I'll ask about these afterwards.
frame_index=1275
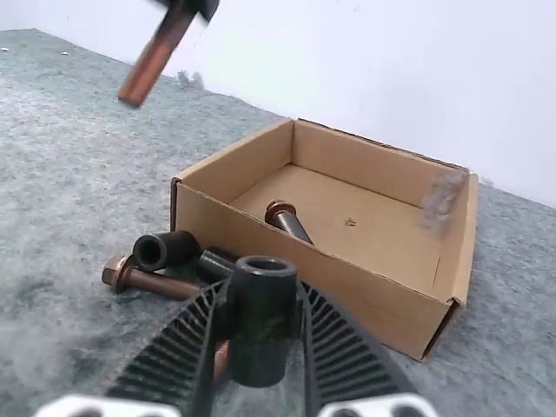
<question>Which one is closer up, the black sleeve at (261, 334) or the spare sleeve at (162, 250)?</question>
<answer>the black sleeve</answer>
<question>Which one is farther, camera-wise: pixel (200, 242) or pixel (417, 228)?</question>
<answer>pixel (417, 228)</answer>
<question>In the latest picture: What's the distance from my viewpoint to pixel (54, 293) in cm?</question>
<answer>approx. 18.2 cm</answer>
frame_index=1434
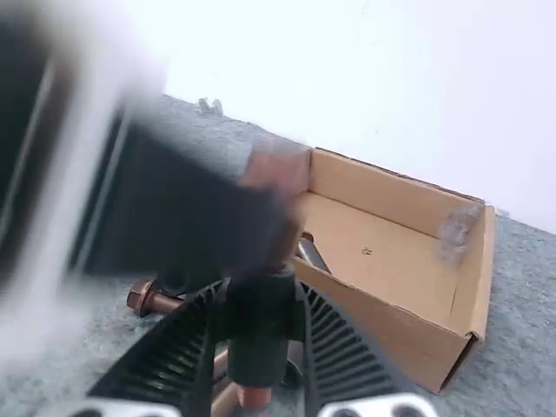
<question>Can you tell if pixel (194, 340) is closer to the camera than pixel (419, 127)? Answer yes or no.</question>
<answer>yes</answer>
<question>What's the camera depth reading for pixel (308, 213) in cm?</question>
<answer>approx. 31.6 cm</answer>
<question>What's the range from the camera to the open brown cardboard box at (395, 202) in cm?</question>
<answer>approx. 31.7 cm</answer>
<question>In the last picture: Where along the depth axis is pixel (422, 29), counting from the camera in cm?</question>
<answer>approx. 37.5 cm</answer>
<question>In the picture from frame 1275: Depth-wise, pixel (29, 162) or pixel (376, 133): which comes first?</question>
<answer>pixel (29, 162)</answer>
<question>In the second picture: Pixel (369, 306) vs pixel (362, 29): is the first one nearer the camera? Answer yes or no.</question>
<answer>yes</answer>
